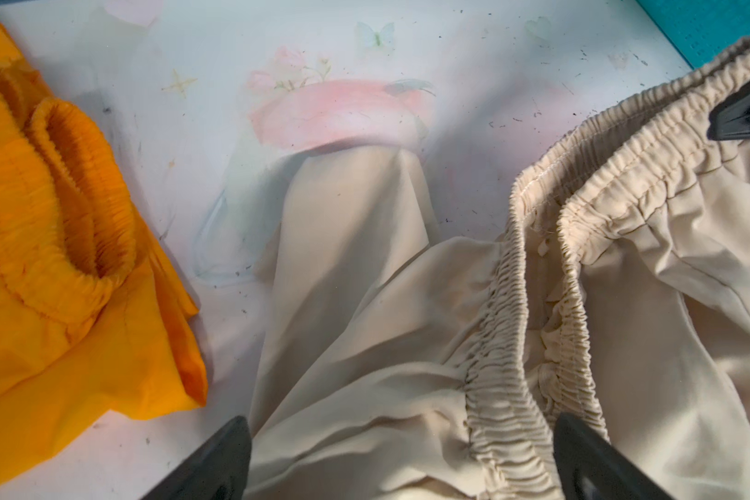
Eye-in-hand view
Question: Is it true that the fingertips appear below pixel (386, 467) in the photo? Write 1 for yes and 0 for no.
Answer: 0

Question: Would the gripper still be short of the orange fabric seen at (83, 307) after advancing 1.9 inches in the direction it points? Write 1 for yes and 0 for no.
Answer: 1

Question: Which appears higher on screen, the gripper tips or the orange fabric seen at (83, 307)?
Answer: The orange fabric seen at (83, 307)

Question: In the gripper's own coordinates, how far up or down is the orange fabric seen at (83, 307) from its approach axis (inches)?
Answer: Down by 1.1 inches

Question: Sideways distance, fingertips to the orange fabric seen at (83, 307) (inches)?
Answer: Left by 7.7 inches

